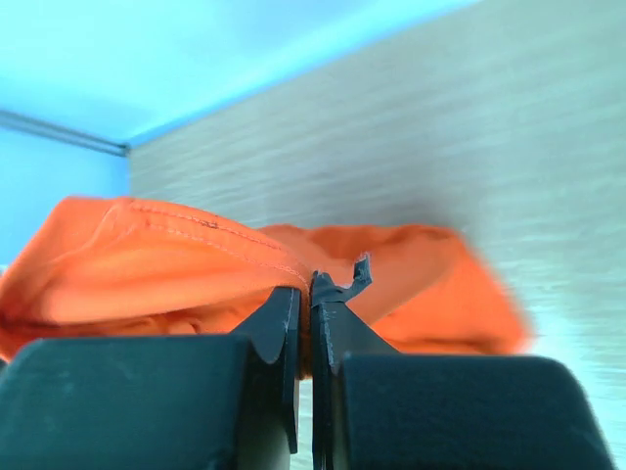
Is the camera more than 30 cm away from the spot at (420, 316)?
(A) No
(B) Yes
B
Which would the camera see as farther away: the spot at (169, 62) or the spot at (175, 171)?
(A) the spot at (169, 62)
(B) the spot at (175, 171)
B
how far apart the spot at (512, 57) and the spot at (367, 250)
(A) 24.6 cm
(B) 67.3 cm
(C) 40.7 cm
A
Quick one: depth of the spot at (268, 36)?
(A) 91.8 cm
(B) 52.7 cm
B
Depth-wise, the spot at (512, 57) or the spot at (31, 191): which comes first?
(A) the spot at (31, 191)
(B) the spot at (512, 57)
B
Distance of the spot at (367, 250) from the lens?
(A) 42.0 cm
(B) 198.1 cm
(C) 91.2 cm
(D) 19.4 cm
A
